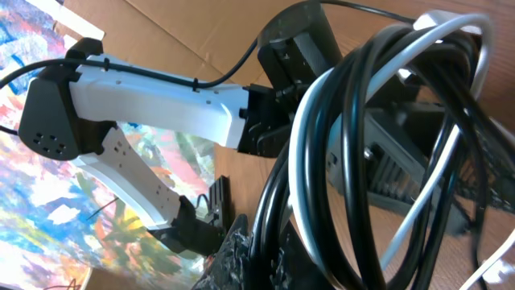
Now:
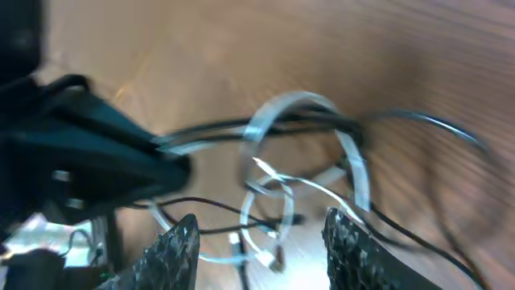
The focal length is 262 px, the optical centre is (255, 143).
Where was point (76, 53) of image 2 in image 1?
[220, 54]
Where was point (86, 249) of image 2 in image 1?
[206, 211]
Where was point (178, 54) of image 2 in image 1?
hidden
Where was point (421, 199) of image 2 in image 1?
out of view
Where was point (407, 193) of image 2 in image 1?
out of view
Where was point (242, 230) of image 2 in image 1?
hidden
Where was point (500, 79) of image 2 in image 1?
out of view
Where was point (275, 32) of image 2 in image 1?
hidden
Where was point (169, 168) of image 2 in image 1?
moved
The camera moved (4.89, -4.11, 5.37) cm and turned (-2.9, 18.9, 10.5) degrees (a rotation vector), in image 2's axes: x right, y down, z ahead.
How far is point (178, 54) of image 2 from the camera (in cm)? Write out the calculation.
Same point in image 1: hidden, so can't triangulate
Depth by eye ≈ 65.8 cm
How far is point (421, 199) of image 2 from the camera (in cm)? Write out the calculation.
Same point in image 1: out of view, so can't triangulate
Depth by eye ≈ 22.3 cm
